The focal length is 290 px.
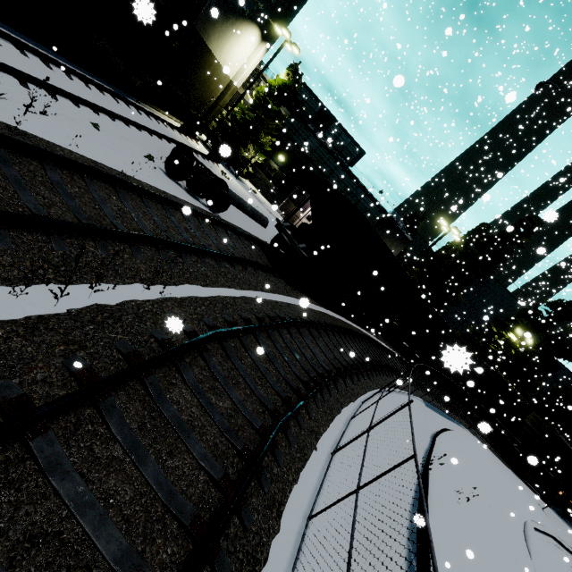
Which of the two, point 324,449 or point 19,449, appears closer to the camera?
point 19,449

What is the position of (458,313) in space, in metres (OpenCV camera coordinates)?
(23.40, 3.71, 38.91)

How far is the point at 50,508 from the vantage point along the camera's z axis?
96.1 inches

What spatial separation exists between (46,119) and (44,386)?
7.56 m

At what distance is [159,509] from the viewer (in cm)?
303

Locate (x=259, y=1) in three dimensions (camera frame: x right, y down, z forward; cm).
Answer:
(-174, -1874, 1883)

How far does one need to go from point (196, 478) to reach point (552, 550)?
24698 mm

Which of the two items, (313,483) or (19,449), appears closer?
(19,449)

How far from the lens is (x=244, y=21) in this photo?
63.1ft

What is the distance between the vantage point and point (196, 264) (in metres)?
7.52

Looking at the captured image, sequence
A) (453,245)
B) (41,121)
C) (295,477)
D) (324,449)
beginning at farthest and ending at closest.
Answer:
(453,245) → (41,121) → (324,449) → (295,477)

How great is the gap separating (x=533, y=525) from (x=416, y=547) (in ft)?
50.7

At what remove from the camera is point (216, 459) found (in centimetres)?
396

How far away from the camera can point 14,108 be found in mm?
6449

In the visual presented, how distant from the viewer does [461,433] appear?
19078mm

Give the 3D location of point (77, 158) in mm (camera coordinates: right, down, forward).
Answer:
(-4982, -3041, 6828)

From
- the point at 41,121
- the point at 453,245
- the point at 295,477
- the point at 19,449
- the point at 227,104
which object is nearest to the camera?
the point at 19,449

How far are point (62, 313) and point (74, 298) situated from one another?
372 millimetres

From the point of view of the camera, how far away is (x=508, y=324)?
1344 inches

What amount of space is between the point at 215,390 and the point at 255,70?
3016 centimetres

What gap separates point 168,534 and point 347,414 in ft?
20.7

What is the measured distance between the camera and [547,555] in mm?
14898

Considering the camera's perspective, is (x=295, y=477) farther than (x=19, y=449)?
Yes
